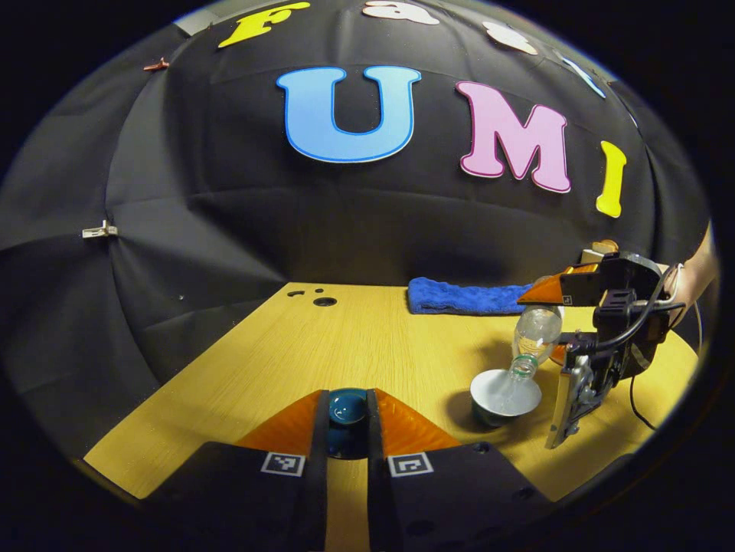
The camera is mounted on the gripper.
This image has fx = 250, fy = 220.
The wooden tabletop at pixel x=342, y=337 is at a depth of 39.1 centimetres.
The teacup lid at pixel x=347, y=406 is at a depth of 12.0 centimetres.
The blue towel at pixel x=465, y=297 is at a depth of 54.4 centimetres.
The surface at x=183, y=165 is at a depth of 45.5 centimetres.
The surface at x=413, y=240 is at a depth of 58.8 centimetres.
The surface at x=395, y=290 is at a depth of 63.6 centimetres.
